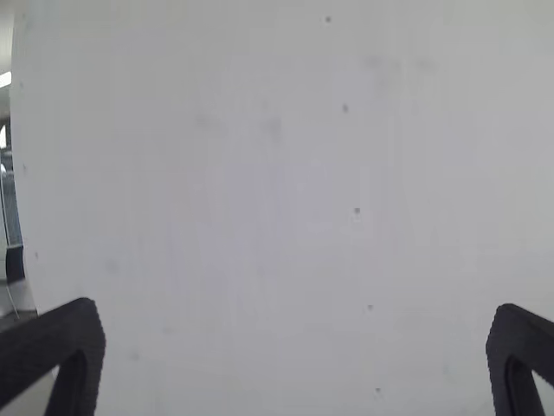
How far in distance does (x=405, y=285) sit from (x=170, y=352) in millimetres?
312

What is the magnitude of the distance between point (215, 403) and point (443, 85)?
0.502 meters

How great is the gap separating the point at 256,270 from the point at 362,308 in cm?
13.7

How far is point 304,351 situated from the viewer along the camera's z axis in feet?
1.917

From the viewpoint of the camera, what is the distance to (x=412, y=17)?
510 mm

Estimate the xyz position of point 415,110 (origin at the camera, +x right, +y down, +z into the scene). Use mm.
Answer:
(138, -124, 536)

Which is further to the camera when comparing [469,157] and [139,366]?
[139,366]

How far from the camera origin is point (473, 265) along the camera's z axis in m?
0.563

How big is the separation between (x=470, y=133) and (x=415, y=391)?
0.345 m

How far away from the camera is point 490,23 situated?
0.502 m

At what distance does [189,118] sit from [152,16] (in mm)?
141

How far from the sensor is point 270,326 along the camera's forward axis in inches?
22.83

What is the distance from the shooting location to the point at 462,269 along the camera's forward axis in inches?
22.25

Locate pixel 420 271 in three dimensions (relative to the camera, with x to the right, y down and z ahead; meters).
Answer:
(0.149, 0.067, 0.568)

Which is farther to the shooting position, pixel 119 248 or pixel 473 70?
pixel 119 248

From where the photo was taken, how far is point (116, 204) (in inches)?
21.88

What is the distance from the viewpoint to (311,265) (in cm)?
56.9

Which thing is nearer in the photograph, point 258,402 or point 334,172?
point 334,172

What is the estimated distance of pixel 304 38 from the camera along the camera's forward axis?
1.711 feet

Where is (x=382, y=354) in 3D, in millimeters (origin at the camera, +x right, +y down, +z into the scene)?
(108, 176, 584)

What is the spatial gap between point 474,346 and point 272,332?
0.885 feet
